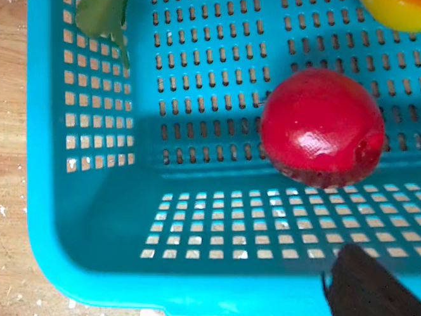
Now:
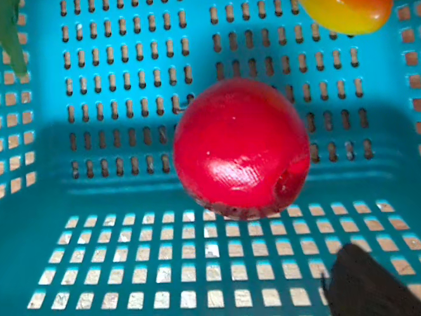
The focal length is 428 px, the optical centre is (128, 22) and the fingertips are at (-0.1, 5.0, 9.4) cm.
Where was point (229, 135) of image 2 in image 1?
[311, 108]
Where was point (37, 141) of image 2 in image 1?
[134, 128]
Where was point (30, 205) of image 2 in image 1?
[131, 180]
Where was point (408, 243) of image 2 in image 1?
out of view
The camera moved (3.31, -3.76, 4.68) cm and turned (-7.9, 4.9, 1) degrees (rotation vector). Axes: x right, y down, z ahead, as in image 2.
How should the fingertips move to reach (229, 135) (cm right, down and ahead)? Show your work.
Match in image 1: (311, 108)
Lens distortion: small
Without the rotation = (311, 108) rotated by (7.9, -4.9, -1) degrees = (267, 43)
Parallax in y = 43 - 135 = -92 px
Pixels from centre = 43 - 22 = 21 px
Depth = (focal length × move down - pixels from centre × move ahead) / parallax = (428 × (-3.76) - 21 × 4.68) / (-92) = (-1609.28 - 98.28) / (-92) = -1707.56 / (-92) = 18.6 cm
Right of the camera ≈ 4.4 cm
Down from the camera ≈ 4.6 cm
Offset = (right, down, depth) - fingertips = (4.4, 4.6, 18.6) - (-0.1, 5.0, 9.4) = (4.5, -0.4, 9.2) cm
Is that point where the fingertips would close? no
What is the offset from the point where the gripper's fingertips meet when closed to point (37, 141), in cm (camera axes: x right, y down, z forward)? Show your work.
Match in image 1: (134, 128)
Lens distortion: small
Without the rotation = (134, 128) rotated by (7.9, -4.9, -1) degrees = (99, 67)
Parallax in y = 67 - 141 = -74 px
Pixels from centre = 67 - 22 = 45 px
Depth = (focal length × move down - pixels from centre × move ahead) / parallax = (428 × (-3.76) - 45 × 4.68) / (-74) = (-1609.28 - 210.6) / (-74) = -1819.88 / (-74) = 24.6 cm
Right of the camera ≈ -5.3 cm
Down from the camera ≈ 6.4 cm
Offset = (right, down, depth) - fingertips = (-5.3, 6.4, 24.6) - (-0.1, 5.0, 9.4) = (-5.2, 1.4, 15.2) cm
Is that point where the fingertips would close? no
